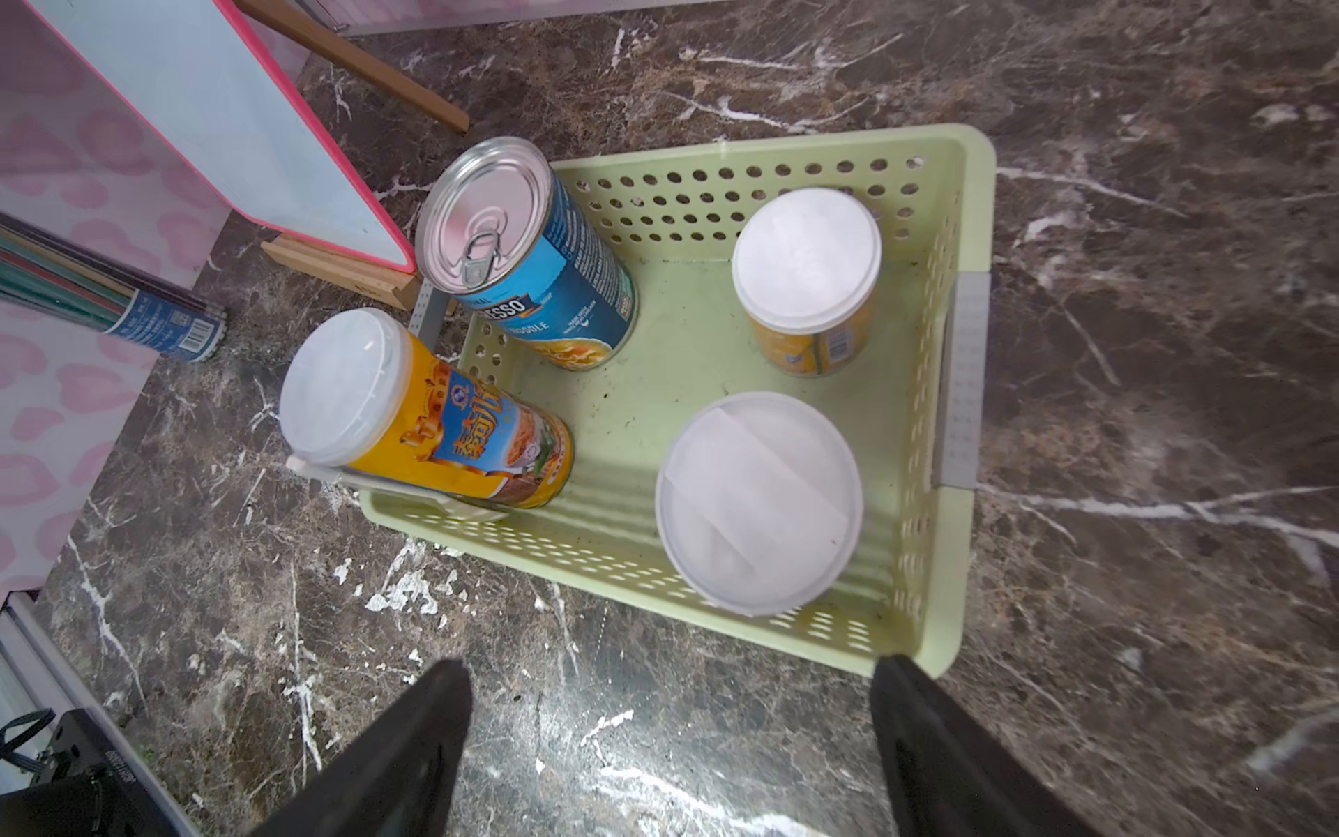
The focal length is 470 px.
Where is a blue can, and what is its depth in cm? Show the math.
Pixel: (509, 245)
Opposite edges: (491, 320), (572, 200)
Span in the image = √((572 - 491)² + (320 - 200)²) = 145 px
Physical span ≈ 7.3 cm
Distance = focal length · physical span / span in the image = 470 · 7.3 / 145 = 23.7 cm
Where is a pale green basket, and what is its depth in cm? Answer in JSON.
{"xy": [671, 201], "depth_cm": 27.7}
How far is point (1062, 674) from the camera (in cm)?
20.8
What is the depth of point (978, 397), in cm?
16.9
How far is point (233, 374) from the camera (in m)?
0.483
